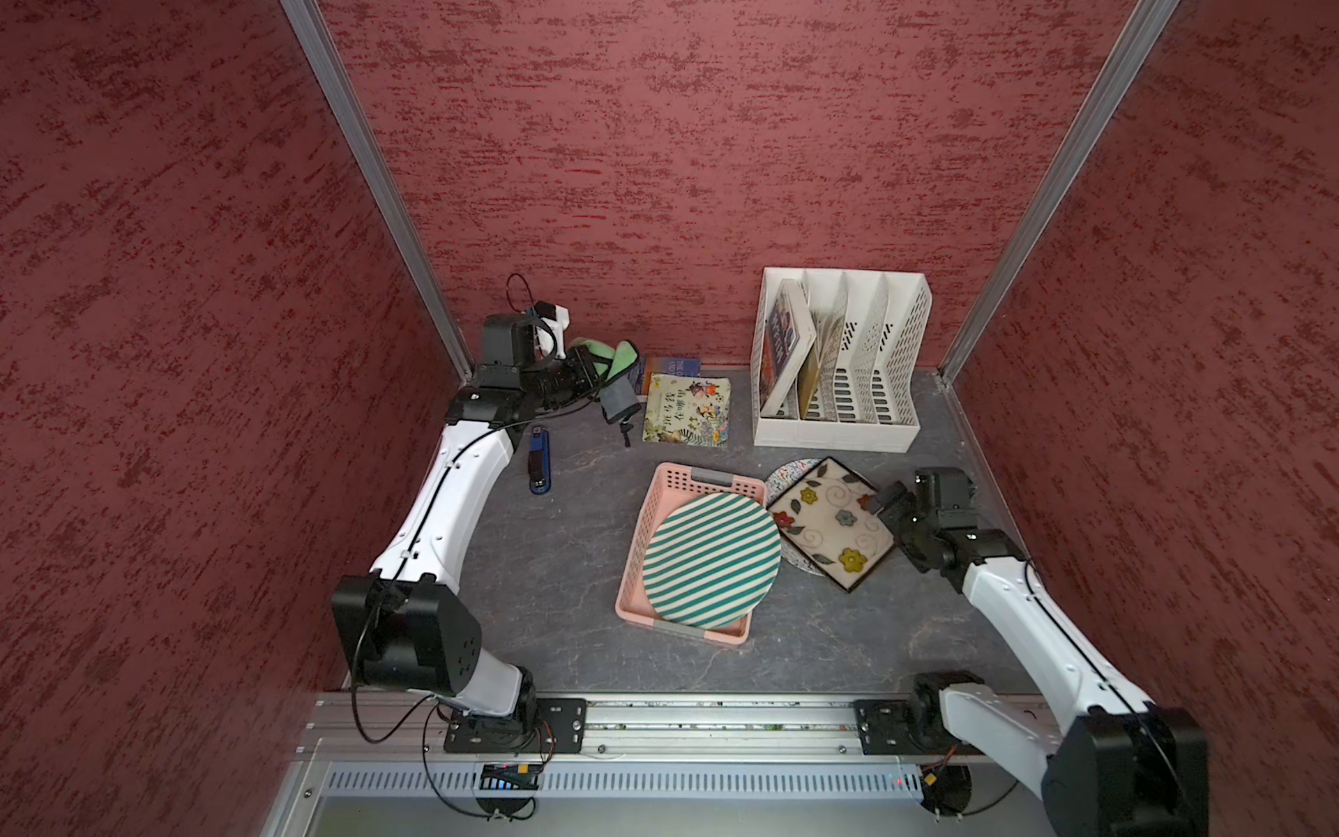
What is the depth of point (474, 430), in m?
0.535
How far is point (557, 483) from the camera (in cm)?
103.0
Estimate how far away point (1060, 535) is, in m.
0.909
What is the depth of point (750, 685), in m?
0.797
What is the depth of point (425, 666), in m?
0.432
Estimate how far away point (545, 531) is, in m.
0.962
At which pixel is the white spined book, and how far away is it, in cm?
(791, 335), 95.5 cm
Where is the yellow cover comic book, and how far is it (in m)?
(820, 363), 0.920 m
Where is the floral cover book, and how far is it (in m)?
(682, 409), 1.129 m
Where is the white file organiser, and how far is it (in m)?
(838, 359), 1.053 m
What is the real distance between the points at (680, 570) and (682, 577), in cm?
1.2
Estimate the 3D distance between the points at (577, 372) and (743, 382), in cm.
59.2
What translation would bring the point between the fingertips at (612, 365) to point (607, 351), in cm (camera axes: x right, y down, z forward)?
-0.8, -2.0, -0.7
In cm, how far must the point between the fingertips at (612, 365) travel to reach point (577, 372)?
10.2
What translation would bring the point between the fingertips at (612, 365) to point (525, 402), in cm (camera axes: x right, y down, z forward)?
-7.3, 6.3, -20.1
